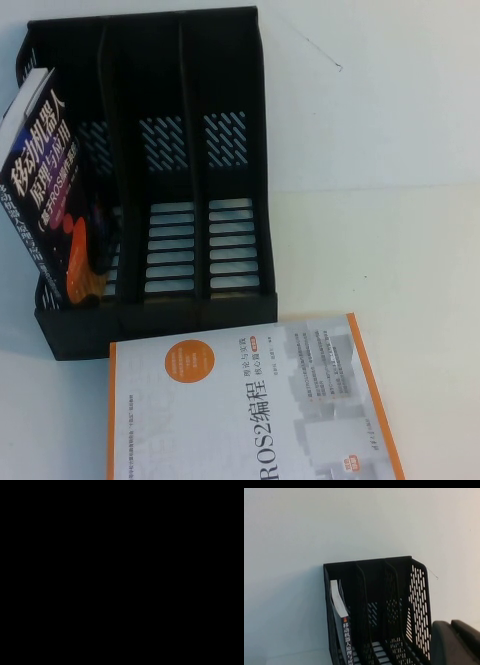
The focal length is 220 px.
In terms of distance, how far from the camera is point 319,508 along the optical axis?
550 mm

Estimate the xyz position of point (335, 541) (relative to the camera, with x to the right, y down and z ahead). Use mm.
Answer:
(-67, -101, 587)

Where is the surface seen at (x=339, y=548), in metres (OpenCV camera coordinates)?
(-0.056, -0.084, 0.596)

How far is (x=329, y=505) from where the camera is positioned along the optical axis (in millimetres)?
553

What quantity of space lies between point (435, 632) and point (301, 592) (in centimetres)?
54.4

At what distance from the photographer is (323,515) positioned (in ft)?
1.832

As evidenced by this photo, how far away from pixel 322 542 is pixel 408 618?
336 mm

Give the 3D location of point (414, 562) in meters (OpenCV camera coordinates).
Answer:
(0.147, -0.047, 0.614)

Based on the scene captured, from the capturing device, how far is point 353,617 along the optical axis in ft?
2.115

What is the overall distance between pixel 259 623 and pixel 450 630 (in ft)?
2.011

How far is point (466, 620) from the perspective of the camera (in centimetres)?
79.0

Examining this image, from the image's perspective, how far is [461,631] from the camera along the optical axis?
96 mm

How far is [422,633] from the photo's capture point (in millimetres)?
612

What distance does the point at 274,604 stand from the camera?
0.606m

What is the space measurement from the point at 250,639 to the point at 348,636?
38.1 centimetres

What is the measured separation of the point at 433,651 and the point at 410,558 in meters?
0.532

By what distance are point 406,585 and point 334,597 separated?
0.925 ft

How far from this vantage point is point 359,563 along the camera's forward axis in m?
0.596
